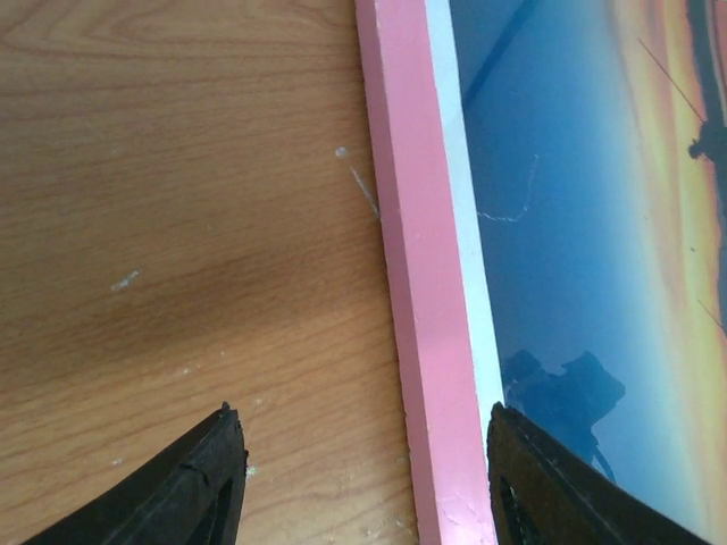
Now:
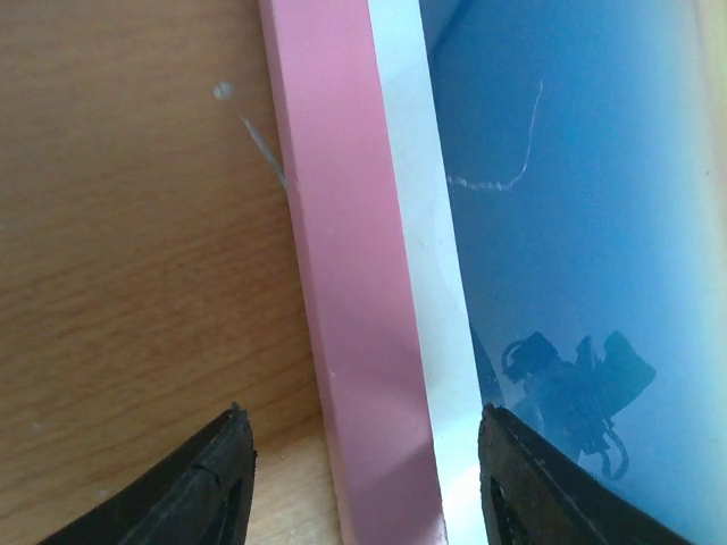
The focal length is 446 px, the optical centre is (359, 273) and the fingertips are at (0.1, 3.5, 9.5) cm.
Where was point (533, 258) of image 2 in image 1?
[531, 271]
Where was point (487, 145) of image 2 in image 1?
[502, 192]
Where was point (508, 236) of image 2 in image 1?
[515, 254]
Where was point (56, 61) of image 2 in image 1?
[246, 131]
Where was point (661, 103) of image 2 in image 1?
[613, 170]
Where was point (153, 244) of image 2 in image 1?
[296, 244]
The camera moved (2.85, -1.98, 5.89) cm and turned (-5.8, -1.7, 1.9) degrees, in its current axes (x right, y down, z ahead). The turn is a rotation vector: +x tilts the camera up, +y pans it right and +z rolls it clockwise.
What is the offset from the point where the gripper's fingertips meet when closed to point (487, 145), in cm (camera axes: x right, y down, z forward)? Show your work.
Match in image 1: (502, 192)
Lens distortion: small
With the camera's turn undone = (502, 192) rotated by (5.8, 1.7, -1.9) degrees = (517, 138)
Parallax in x = 517 - 487 = 30 px
Pixels from centre = 517 - 359 = 158 px
Depth = (focal length × move right - pixels from centre × move ahead) / parallax = (446 × 2.85 - 158 × 5.89) / 30 = (1271.1 - 930.62) / 30 = 340.48 / 30 = 11.3 cm
Right of the camera = (x - centre x) × depth / focal length = (487 - 359) × 11.3 / 446 = 3.2 cm
Down from the camera = (y - centre y) × depth / focal length = (145 - 273) × 11.3 / 446 = -3.2 cm
Offset = (right, down, depth) - fingertips = (3.2, -3.2, 11.3) - (0.1, 3.5, 9.5) = (3.1, -6.7, 1.8) cm
Between the fingers? no
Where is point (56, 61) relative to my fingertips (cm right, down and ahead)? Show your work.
Match in image 1: (246, 131)
Lens distortion: small
With the camera's turn undone = (246, 131) rotated by (5.8, 1.7, -1.9) degrees = (250, 85)
Parallax in x = 250 - 56 = 194 px
Pixels from centre = 250 - 359 = -109 px
Depth = (focal length × move right - pixels from centre × move ahead) / parallax = (446 × 2.85 - (-109) × 5.89) / 194 = (1271.1 - (-642.01)) / 194 = 1913.11 / 194 = 9.9 cm
Right of the camera ≈ -6.8 cm
Down from the camera ≈ -4.8 cm
Offset = (right, down, depth) - fingertips = (-6.8, -4.8, 9.9) - (0.1, 3.5, 9.5) = (-6.9, -8.3, 0.4) cm
Between the fingers? no
